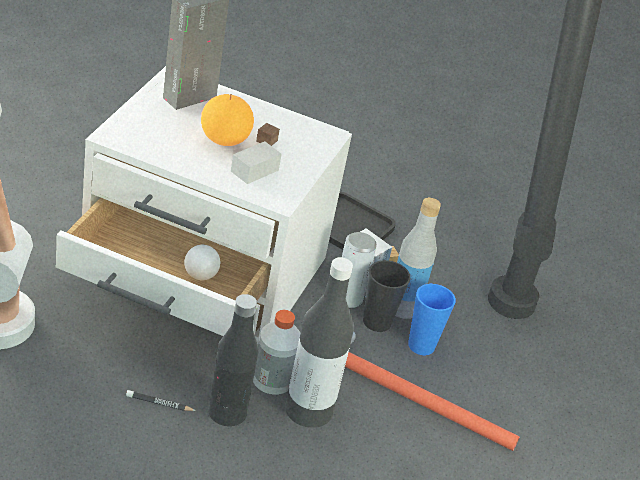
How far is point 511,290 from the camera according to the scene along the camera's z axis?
6.989ft

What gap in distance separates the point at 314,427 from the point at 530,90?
3.977 feet

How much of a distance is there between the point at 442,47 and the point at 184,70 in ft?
3.496

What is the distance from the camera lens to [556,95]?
188.9 cm

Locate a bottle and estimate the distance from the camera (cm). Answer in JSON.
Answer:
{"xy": [235, 366], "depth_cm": 176.3}

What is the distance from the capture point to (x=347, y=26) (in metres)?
2.873

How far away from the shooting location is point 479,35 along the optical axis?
2.946 meters

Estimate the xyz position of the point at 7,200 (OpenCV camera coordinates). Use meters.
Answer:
(-0.561, -0.071, 2.173)

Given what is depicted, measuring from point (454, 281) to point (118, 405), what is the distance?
26.82 inches

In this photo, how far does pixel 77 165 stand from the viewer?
228.6 cm

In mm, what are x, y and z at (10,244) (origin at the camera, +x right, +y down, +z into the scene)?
(-462, 7, 1808)

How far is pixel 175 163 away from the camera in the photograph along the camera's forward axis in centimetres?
187.8

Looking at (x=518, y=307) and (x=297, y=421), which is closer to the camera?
(x=297, y=421)

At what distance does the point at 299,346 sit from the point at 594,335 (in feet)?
2.046

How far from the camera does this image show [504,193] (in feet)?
8.015

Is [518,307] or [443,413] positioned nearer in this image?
[443,413]

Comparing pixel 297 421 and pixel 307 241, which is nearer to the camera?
pixel 297 421

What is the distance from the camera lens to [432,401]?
1923 mm
